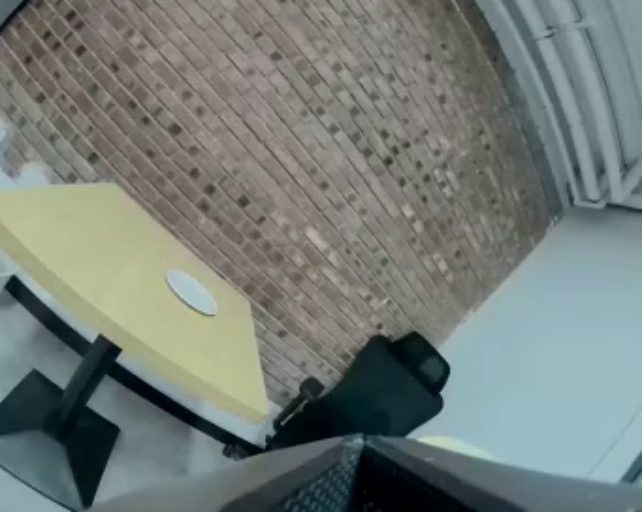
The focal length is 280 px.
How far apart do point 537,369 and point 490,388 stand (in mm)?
272

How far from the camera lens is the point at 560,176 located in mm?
1612

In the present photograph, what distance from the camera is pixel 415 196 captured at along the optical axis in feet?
4.527

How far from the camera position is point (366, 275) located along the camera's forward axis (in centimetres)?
140.4

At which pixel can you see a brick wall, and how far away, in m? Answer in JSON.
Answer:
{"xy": [287, 95], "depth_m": 1.155}

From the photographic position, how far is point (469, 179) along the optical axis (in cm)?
143.3

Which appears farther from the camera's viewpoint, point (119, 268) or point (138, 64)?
point (138, 64)

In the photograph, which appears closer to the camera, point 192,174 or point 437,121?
point 192,174

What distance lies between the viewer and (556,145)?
4.984 ft

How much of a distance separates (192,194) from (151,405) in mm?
1023

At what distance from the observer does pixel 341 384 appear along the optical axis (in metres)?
1.387

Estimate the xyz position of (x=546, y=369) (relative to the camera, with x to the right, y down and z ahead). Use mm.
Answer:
(1143, 563, 1098)

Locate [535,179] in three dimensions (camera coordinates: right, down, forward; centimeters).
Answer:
(139.4, -55.2, 156.0)

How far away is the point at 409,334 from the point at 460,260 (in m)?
0.535

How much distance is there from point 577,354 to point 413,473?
1.638 meters

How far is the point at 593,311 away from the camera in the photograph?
1.109m

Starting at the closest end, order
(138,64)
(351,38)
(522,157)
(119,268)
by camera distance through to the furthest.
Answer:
1. (119,268)
2. (138,64)
3. (351,38)
4. (522,157)

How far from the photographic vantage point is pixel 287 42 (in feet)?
3.625
